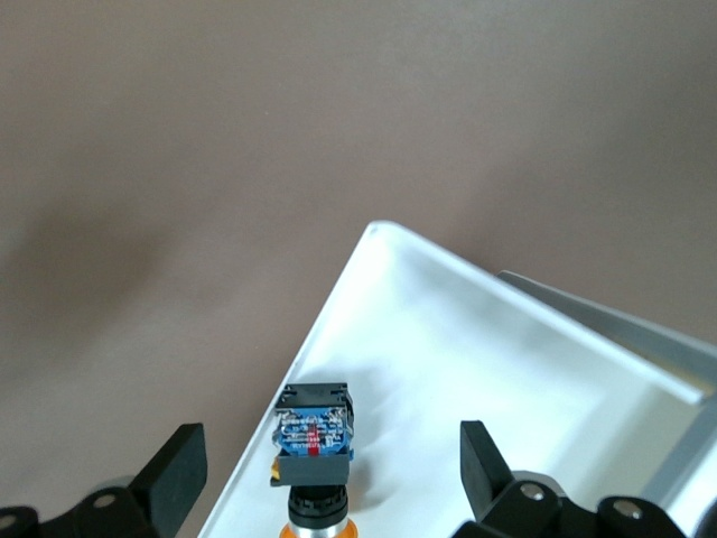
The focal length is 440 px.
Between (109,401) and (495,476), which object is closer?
(495,476)

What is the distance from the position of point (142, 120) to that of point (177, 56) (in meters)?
0.069

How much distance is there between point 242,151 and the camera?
1.367ft

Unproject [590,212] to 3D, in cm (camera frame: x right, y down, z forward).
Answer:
(22.4, -5.7, 42.1)

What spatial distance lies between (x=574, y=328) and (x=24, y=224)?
19.68 inches

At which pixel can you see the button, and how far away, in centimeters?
[315, 445], 21.8 centimeters

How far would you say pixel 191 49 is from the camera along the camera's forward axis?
403mm

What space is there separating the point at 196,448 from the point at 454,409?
0.145m

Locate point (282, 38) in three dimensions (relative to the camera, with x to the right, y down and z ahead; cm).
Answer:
(-7.3, -21.6, 40.0)

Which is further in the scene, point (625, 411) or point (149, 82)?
point (149, 82)

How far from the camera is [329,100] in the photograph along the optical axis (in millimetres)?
408

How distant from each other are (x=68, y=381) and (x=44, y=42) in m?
0.337

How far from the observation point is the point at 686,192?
417 millimetres

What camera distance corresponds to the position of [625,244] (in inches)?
16.76

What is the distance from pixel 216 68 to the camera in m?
0.405

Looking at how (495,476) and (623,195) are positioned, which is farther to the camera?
(623,195)

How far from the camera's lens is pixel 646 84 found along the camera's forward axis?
0.401m

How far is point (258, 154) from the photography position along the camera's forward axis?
0.417 metres
